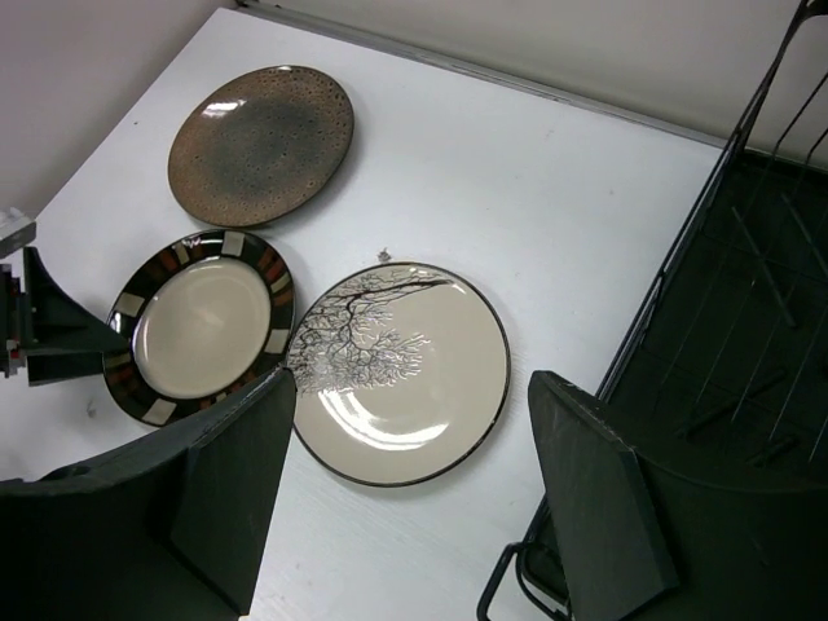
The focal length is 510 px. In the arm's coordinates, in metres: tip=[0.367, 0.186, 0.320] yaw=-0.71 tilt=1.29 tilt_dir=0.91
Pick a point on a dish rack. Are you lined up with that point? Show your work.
Dish rack: pixel (719, 365)
Where the gripper would land if it went straight down: (477, 488)
Offset right in the image ≈ 0.202 m
Offset up in the image ≈ 0.088 m
Image right, in the arm's axes = (cos(yaw), sin(yaw)) = (cos(-0.71), sin(-0.71)) = (0.758, -0.652)
Image up, in the arm's axes = (-sin(yaw), cos(yaw)) = (0.652, 0.758)
Move = offset right × image right + offset up × image up = 0.202 × (0.758, -0.652) + 0.088 × (0.652, 0.758) = (0.210, -0.065) m
Goal = tip + move = (0.367, 0.186) + (0.210, -0.065) = (0.577, 0.121) m
Distance to move = √(0.210² + (-0.065)²) = 0.220 m
Lined up (within 0.02 m)? 0.220 ≥ 0.02, so no
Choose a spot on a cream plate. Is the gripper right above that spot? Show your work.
Cream plate: pixel (397, 356)
Where the gripper would land if it went straight down: (477, 488)
Offset right in the image ≈ -0.069 m
Offset up in the image ≈ 0.120 m
Image right, in the arm's axes = (cos(yaw), sin(yaw)) = (cos(-0.71), sin(-0.71)) = (0.758, -0.652)
Image up, in the arm's axes = (-sin(yaw), cos(yaw)) = (0.652, 0.758)
Move = offset right × image right + offset up × image up = -0.069 × (0.758, -0.652) + 0.120 × (0.652, 0.758) = (0.026, 0.136) m
Goal = tip + move = (0.367, 0.186) + (0.026, 0.136) = (0.393, 0.322) m
Distance to move = √(0.026² + 0.136²) = 0.138 m
Lined up (within 0.02 m)? 0.138 ≥ 0.02, so no
